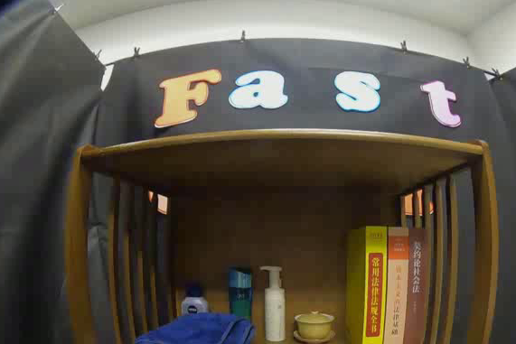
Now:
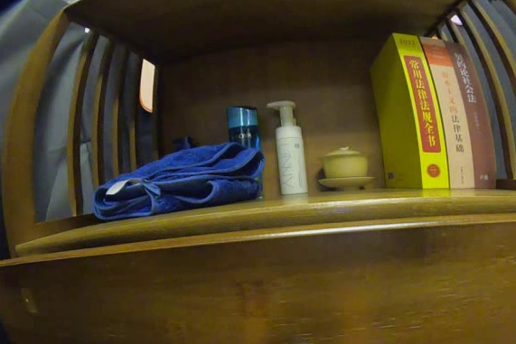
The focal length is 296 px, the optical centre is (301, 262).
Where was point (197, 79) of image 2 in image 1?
[204, 220]
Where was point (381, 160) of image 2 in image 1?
[343, 315]
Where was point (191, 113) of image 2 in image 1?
[198, 254]
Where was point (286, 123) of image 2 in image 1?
[274, 286]
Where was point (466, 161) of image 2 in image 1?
[398, 340]
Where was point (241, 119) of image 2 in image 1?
[239, 282]
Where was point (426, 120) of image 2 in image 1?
[372, 313]
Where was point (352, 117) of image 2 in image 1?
[326, 277]
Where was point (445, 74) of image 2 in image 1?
[400, 268]
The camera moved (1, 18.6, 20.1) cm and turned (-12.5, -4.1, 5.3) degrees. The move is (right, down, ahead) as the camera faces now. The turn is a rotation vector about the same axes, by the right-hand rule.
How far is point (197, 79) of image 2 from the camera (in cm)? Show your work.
In image 1: (204, 220)
Lens distortion: too large to triangulate
Depth by eye ≈ 46.7 cm
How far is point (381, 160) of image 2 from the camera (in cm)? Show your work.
In image 1: (343, 315)
Lens distortion: too large to triangulate
Depth by eye ≈ 49.1 cm
